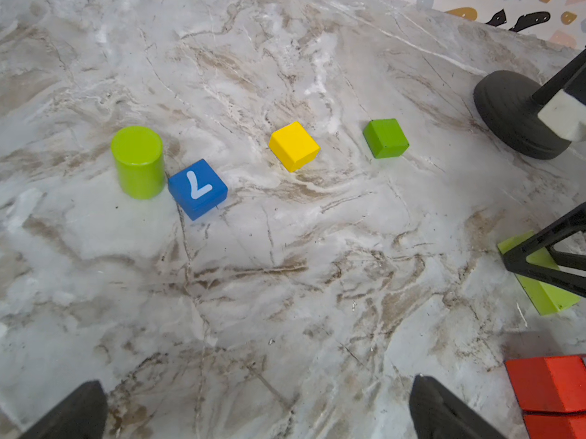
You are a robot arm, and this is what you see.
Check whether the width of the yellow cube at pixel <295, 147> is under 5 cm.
yes
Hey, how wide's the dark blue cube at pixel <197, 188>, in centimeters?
3.3
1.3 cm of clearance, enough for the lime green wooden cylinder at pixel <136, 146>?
no
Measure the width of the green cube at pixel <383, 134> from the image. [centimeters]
3.2
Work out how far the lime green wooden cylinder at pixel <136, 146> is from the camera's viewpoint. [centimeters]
18.8
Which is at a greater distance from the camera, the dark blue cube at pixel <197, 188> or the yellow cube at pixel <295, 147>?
yellow cube
